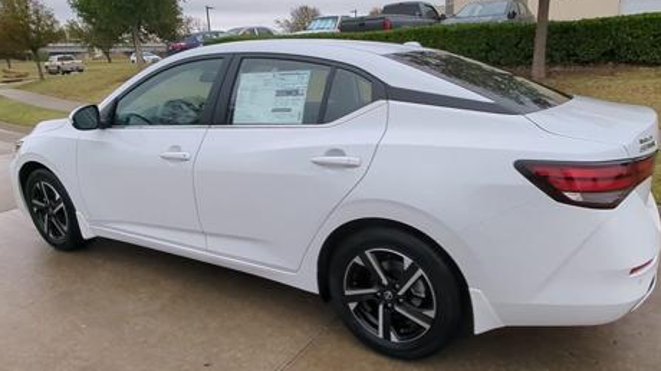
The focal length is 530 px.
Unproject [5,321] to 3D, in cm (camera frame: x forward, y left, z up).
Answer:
(334, 195, -82)

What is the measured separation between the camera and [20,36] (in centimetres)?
2632

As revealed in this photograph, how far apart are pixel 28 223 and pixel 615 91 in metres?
9.02

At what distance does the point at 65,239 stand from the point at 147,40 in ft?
80.1

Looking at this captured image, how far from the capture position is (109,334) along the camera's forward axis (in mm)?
3131

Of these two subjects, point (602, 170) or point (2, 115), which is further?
point (2, 115)

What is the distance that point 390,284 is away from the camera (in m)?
2.63

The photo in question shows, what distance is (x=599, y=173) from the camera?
6.86 feet

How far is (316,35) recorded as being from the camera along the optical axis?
13391 millimetres

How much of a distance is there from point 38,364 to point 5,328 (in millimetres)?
558

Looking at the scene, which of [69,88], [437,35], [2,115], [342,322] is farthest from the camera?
[69,88]

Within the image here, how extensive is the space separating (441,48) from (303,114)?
928 centimetres

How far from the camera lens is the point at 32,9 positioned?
1059 inches

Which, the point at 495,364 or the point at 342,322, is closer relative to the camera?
the point at 495,364

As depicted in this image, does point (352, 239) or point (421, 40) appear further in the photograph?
point (421, 40)

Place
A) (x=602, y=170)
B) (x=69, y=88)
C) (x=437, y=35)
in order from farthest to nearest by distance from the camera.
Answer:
(x=69, y=88)
(x=437, y=35)
(x=602, y=170)

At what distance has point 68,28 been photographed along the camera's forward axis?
152 ft

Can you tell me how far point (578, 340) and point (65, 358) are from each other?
2733 mm

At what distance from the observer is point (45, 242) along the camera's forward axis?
4.67 m

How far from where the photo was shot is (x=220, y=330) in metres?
3.11

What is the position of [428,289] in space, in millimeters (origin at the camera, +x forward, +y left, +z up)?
(2543, -478, -503)

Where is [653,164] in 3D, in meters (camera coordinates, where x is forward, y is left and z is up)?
(2.39, -1.51, 0.10)

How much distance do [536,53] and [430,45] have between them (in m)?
2.68
